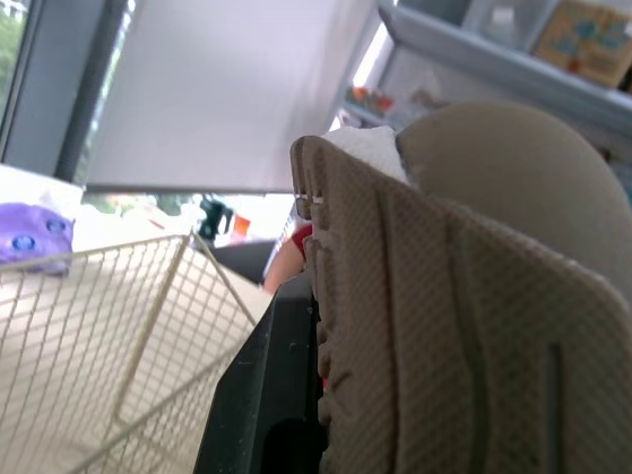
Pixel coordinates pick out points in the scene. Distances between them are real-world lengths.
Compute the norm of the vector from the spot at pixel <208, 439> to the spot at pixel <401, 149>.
Roughly 5.2 centimetres.

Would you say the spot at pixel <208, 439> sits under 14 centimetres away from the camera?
yes

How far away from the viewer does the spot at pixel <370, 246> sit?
About 6.0 centimetres from the camera.

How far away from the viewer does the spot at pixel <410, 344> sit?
5.6 centimetres, roughly.

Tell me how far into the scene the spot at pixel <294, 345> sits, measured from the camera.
6.8 centimetres or so.

